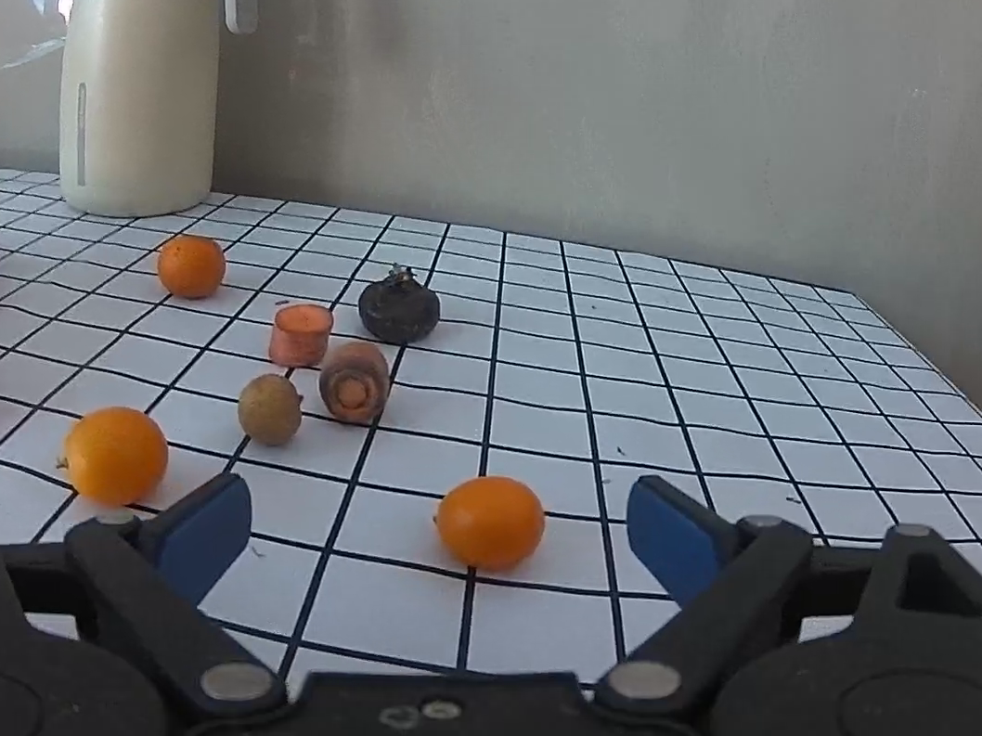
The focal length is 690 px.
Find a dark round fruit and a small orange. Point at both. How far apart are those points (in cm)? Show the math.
Dark round fruit: pixel (399, 309), depth ~ 35.8 cm
Small orange: pixel (489, 521), depth ~ 20.6 cm
Offset across the image ~ 7.7 cm
Depth offset = 35.8 - 20.6 = 15.2 cm
Straight-line distance = sqrt(offset across the image**2 + depth offset**2) = sqrt(7.7**2 + 15.2**2) = 17.0 cm
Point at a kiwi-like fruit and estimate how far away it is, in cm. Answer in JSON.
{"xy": [270, 407], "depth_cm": 25.4}
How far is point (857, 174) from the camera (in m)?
0.554
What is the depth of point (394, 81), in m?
0.576
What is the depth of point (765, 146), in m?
0.558
